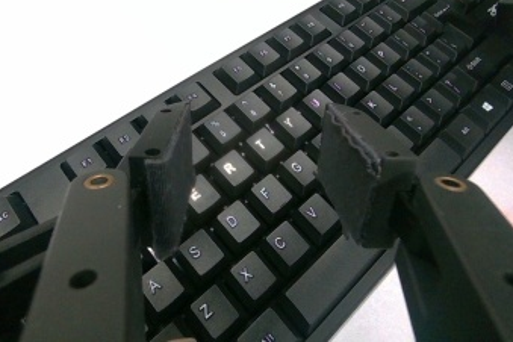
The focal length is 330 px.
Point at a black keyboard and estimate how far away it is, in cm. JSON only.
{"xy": [394, 50], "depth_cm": 18.8}
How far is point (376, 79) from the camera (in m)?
0.175
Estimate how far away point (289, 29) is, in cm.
18.4
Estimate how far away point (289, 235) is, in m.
0.131
